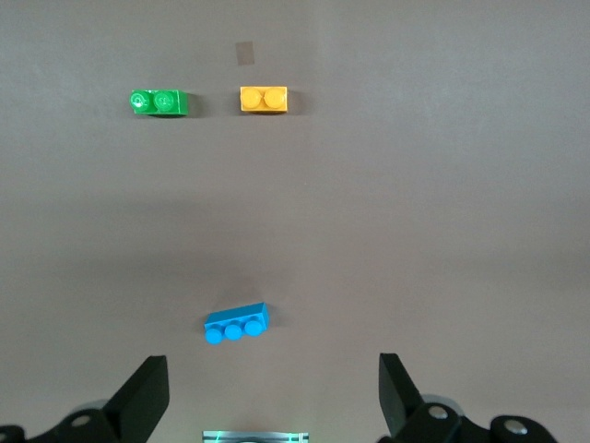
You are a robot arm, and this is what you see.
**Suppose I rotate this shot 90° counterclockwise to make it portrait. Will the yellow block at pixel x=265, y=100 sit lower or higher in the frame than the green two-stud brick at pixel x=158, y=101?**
higher

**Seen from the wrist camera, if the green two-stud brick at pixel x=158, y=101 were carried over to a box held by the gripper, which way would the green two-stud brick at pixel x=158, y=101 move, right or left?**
right

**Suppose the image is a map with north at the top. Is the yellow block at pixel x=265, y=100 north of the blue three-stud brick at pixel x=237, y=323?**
yes

